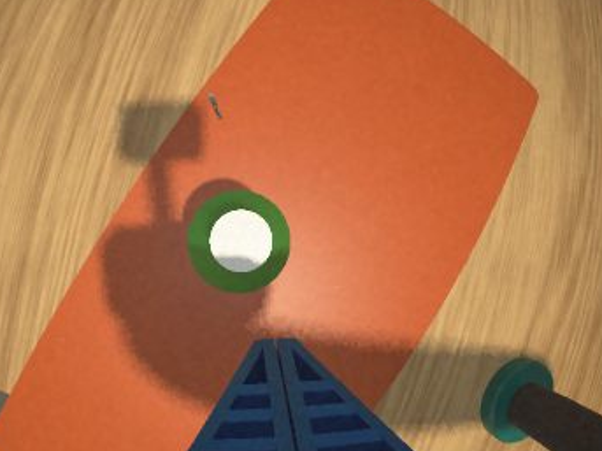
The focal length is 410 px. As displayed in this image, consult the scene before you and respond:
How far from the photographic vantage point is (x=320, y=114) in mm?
356

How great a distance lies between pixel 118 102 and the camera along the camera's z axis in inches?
12.90

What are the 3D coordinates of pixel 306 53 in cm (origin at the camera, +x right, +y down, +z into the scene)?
(0.8, -15.6, 35.7)

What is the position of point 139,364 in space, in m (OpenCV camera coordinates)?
(-0.135, 0.119, 0.319)

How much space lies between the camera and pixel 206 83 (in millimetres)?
340

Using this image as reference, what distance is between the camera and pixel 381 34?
1.218 feet

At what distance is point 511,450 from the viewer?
381 millimetres

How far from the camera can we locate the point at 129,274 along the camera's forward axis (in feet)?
1.055

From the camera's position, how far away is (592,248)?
1.340ft

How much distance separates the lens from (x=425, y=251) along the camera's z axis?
1.203 feet

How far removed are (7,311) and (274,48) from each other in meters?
0.343
